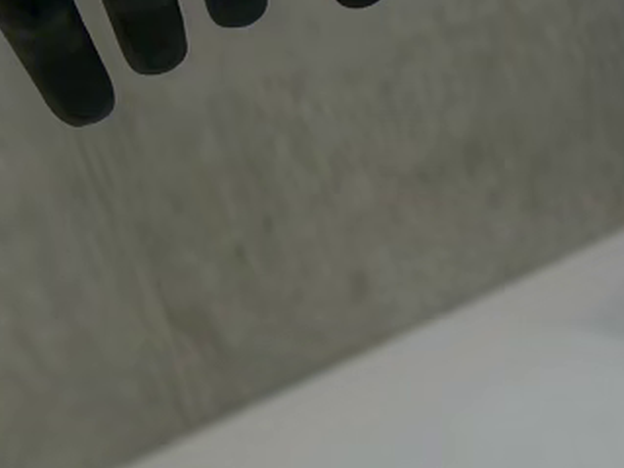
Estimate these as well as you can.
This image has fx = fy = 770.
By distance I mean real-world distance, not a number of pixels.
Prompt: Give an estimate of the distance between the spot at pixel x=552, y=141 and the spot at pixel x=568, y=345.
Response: 0.343 m

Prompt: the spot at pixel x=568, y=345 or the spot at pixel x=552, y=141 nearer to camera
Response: The spot at pixel x=568, y=345

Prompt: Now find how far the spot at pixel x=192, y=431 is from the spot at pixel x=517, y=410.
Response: 0.336 m

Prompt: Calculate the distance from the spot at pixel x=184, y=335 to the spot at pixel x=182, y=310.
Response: 0.025 m

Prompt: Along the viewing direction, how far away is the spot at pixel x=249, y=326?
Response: 0.775 m

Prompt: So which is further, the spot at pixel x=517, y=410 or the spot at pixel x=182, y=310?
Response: The spot at pixel x=182, y=310

